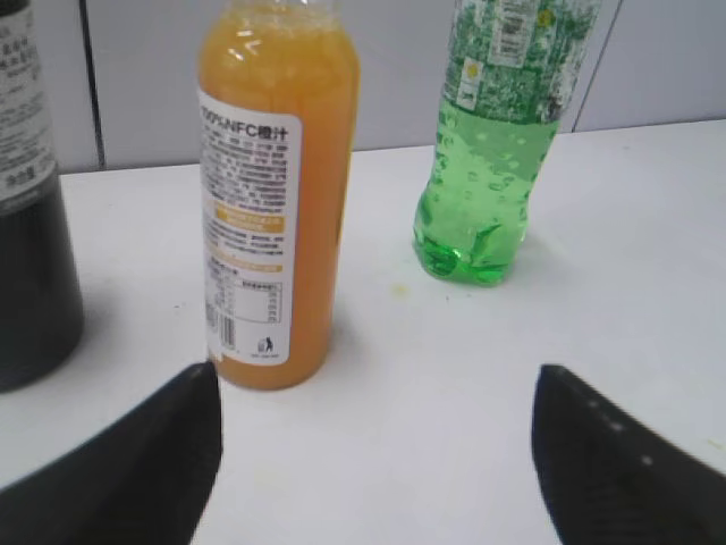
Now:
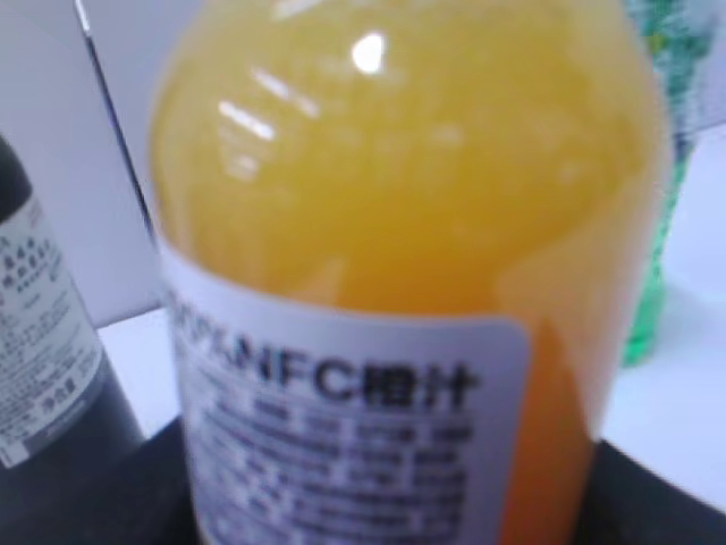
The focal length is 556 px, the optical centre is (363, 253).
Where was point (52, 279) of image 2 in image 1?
[34, 78]
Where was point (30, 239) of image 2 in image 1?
[24, 38]
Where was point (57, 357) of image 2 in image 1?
[26, 144]
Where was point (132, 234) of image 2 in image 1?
[77, 95]
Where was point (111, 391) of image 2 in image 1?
[59, 195]
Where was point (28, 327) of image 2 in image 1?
[10, 110]
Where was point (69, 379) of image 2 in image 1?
[31, 168]
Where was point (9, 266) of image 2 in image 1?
[6, 52]
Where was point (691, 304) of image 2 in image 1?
[544, 254]
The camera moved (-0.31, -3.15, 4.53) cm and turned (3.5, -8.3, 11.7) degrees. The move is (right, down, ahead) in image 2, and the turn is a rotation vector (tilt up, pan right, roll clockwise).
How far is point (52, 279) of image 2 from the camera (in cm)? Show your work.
Match in image 1: (34, 78)
Lens distortion: small
Without the rotation = (34, 78) rotated by (-3.5, 8.3, -11.7) degrees = (116, 182)
Shift in y = 182 − 279 = -97 px
Pixels from centre = 182 − 253 = -71 px
Depth = (focal length × move down − pixels from centre × move ahead) / shift = (556 × (-3.15) − (-71) × 4.53) / (-97) = (-1751.4 − (-321.63)) / (-97) = -1429.77 / (-97) = 14.7 cm
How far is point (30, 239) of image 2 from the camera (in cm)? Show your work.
Match in image 1: (24, 38)
Lens distortion: small
Without the rotation = (24, 38) rotated by (-3.5, 8.3, -11.7) degrees = (101, 149)
Shift in y = 149 − 239 = -90 px
Pixels from centre = 149 − 253 = -104 px
Depth = (focal length × move down − pixels from centre × move ahead) / shift = (556 × (-3.15) − (-104) × 4.53) / (-90) = (-1751.4 − (-471.12)) / (-90) = -1280.28 / (-90) = 14.2 cm
